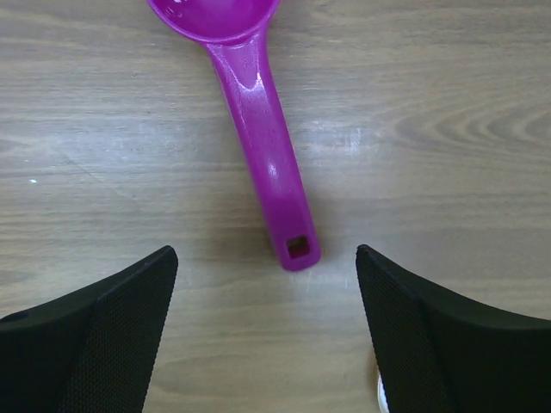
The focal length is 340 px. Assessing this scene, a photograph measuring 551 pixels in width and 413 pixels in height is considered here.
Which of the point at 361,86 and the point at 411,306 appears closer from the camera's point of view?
the point at 411,306

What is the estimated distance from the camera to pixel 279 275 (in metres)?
0.194

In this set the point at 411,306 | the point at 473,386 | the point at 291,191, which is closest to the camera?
the point at 473,386

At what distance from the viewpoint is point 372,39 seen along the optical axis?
6.89 inches

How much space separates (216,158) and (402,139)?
0.334 feet

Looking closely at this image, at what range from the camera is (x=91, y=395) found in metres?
0.083

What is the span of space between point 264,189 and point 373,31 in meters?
0.102

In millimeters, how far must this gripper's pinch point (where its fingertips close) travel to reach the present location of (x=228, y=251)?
47

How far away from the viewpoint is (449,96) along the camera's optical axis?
18.1 cm

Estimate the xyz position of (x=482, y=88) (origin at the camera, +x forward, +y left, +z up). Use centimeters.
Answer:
(18.1, -11.1, 6.5)

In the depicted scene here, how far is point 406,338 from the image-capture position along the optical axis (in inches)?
3.67

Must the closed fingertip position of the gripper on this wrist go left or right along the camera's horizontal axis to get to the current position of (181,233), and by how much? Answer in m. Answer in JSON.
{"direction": "left", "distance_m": 0.048}

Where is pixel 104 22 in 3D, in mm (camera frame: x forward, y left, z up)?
(169, 88, 94)

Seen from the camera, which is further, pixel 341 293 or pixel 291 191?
pixel 341 293

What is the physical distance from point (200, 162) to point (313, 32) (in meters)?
0.090

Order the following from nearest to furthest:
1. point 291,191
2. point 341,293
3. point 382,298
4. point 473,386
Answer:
point 473,386 → point 382,298 → point 291,191 → point 341,293

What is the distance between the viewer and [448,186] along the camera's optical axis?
0.189 m

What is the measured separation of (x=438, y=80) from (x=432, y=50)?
1.6 centimetres

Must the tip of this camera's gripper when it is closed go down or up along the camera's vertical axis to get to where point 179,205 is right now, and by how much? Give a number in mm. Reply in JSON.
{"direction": "up", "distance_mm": 21}

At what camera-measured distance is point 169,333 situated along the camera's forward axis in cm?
19.7

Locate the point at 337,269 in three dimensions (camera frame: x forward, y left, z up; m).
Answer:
(0.195, -0.035, -0.035)

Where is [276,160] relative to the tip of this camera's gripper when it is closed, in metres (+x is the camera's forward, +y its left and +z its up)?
(0.001, -0.006, 0.041)

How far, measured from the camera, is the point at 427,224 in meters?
0.192

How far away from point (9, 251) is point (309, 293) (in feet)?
0.560

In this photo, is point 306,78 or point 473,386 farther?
point 306,78

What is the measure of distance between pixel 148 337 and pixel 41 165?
0.122m

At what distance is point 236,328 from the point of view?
0.198 meters
